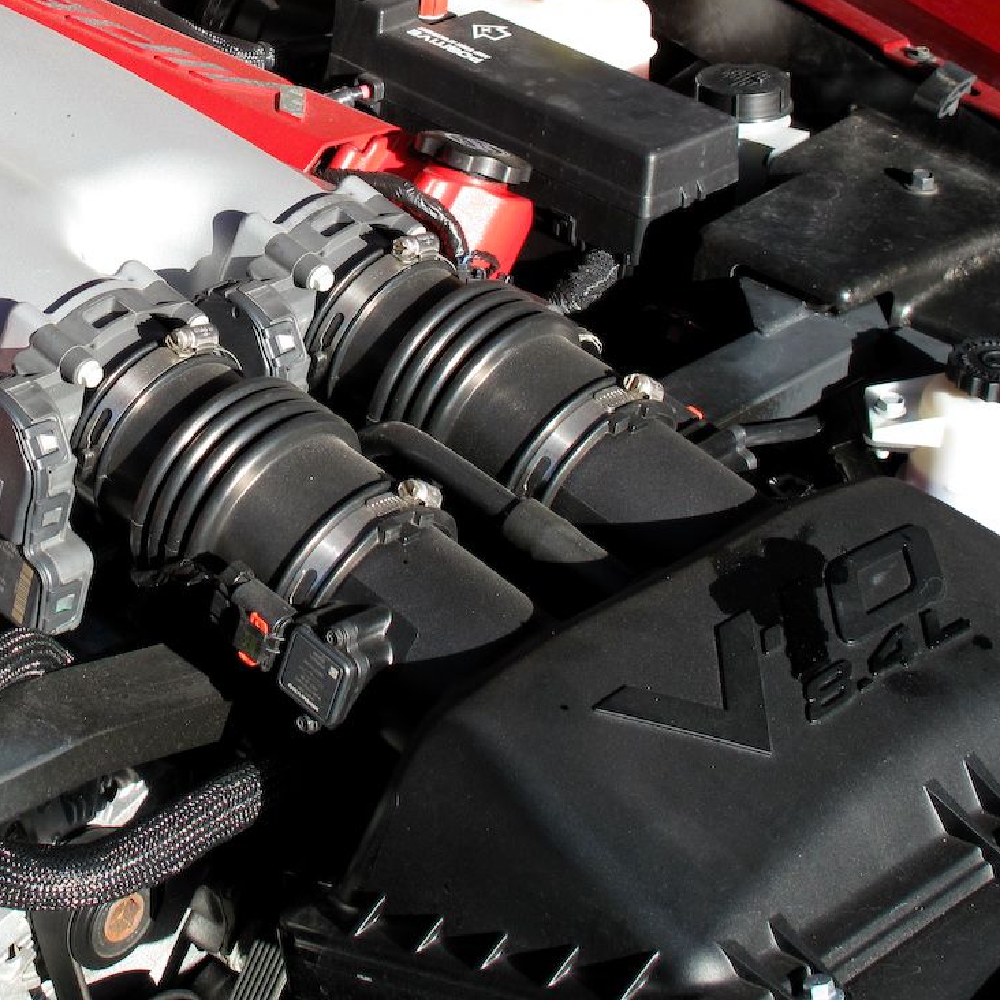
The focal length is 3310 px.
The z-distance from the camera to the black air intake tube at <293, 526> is 1.5m.
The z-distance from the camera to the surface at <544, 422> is 1.6m.
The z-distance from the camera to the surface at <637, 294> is 1.9m.
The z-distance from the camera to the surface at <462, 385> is 1.6m.
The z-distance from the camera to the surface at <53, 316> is 1.6m.
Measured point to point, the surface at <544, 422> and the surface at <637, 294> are 0.3m apart.
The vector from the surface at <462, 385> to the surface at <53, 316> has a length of 0.2m.
